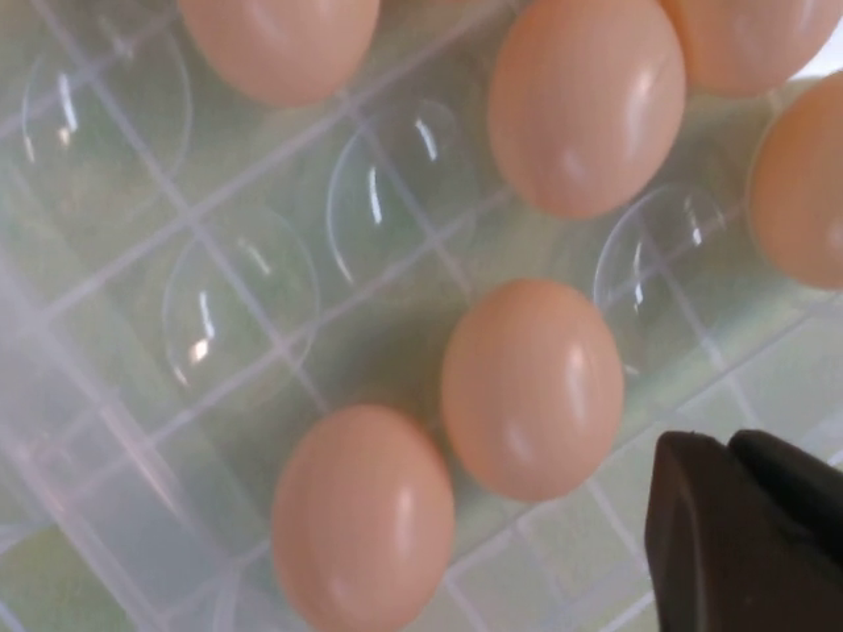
> teleop here, will the egg fit between the pads at 10 cm open?
Options: No | Yes
Yes
> Camera distance of the egg?
Options: 7.8 cm | 16.9 cm
16.9 cm
